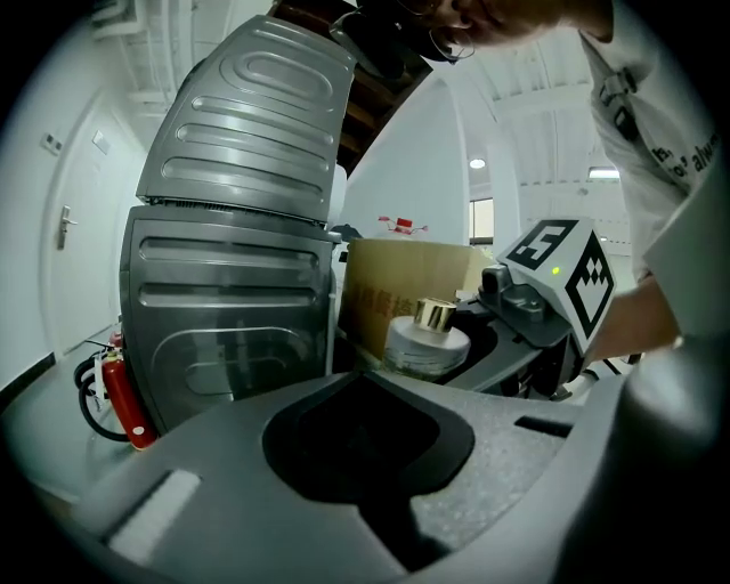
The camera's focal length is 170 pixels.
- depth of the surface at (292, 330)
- 42.0cm.
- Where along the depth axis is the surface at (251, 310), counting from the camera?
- 34.9cm.
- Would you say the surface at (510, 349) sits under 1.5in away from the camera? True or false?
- False.
